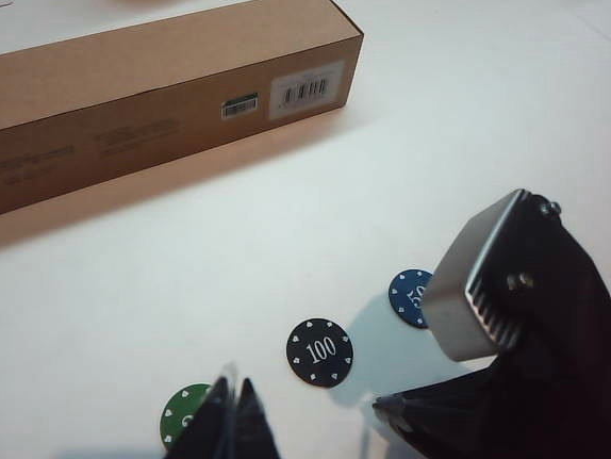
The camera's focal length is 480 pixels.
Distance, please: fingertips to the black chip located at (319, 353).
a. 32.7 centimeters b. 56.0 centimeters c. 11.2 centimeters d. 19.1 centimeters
d. 19.1 centimeters
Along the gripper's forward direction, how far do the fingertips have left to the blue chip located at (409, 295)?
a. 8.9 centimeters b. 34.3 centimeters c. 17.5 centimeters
c. 17.5 centimeters
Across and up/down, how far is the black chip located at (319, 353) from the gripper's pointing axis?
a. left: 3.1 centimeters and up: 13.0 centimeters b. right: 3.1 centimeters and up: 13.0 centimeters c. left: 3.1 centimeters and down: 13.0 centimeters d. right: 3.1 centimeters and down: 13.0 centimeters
d. right: 3.1 centimeters and down: 13.0 centimeters
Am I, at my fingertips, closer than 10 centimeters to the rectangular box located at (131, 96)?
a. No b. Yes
a. No
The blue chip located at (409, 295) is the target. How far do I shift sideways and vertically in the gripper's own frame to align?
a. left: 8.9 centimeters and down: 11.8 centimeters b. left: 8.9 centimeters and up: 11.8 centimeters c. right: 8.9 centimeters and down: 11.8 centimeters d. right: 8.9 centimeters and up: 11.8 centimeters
c. right: 8.9 centimeters and down: 11.8 centimeters
